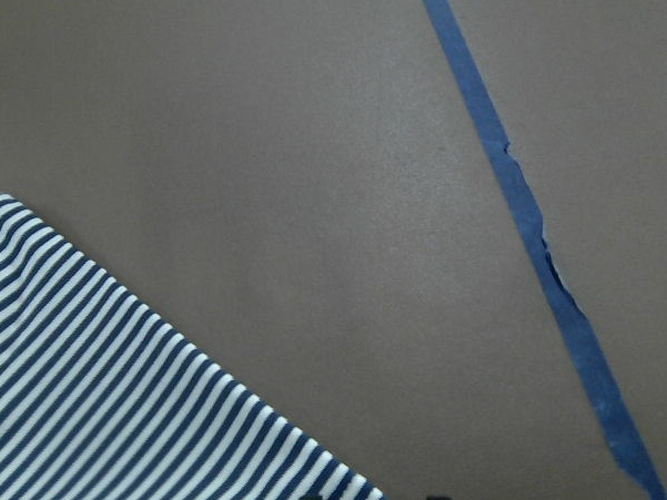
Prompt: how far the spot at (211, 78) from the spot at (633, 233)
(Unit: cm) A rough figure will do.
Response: 19

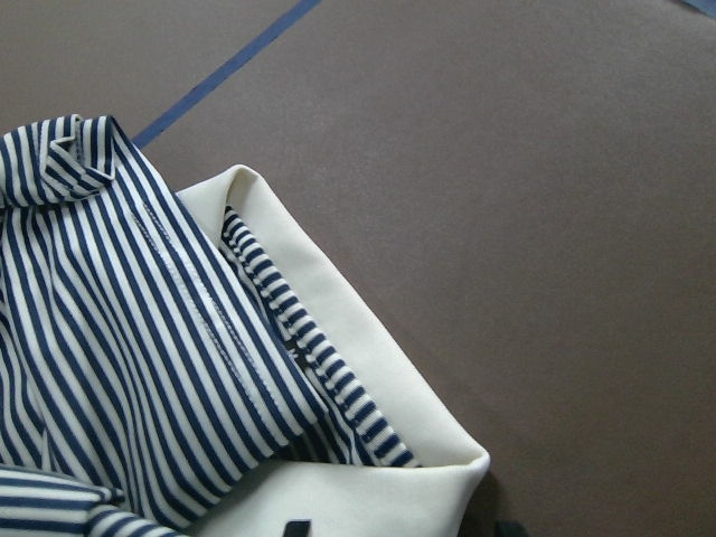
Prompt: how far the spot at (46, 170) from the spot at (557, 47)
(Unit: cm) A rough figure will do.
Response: 24

